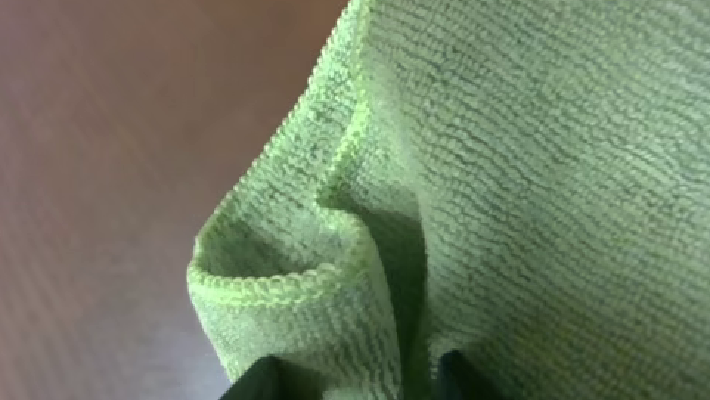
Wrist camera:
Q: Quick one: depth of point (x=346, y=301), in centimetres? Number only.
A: 8.3
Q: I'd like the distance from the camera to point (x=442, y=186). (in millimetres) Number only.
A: 94
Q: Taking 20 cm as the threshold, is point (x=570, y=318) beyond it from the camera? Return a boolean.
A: False
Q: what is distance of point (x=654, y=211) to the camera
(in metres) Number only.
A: 0.088
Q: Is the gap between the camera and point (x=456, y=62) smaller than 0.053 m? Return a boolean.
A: False
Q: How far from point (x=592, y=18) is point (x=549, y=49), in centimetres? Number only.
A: 0.9
